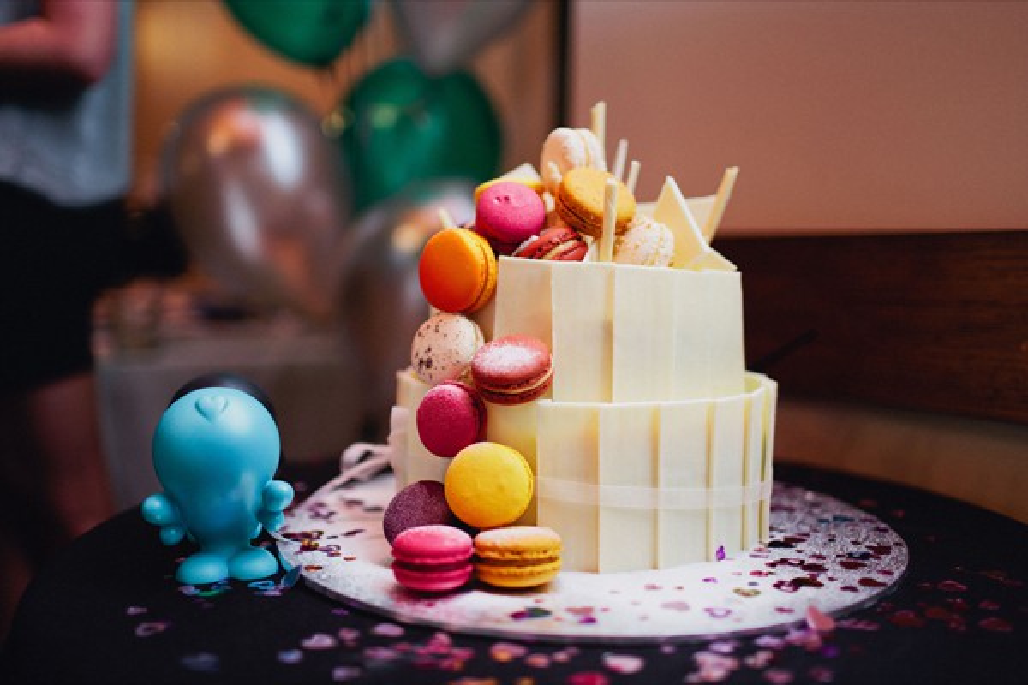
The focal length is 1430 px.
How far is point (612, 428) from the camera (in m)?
0.935
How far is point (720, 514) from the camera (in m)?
0.967
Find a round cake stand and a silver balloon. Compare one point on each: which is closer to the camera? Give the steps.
Round cake stand: pixel (621, 601), depth ≈ 88.8 cm
Silver balloon: pixel (393, 283), depth ≈ 146.3 cm
Depths: 88.8 < 146.3
Answer: round cake stand
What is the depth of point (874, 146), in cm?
118.5
